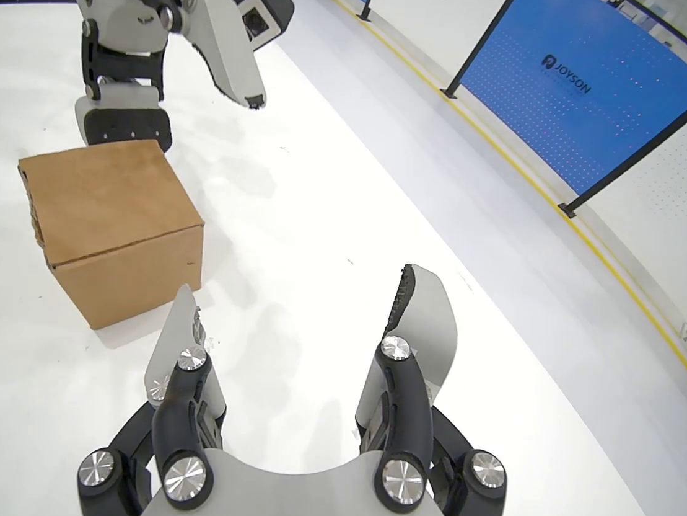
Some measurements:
Q1. The carton @ (115, 219) — real length? Answer in a sentence.
A1. It measures roughly 0.109 m.

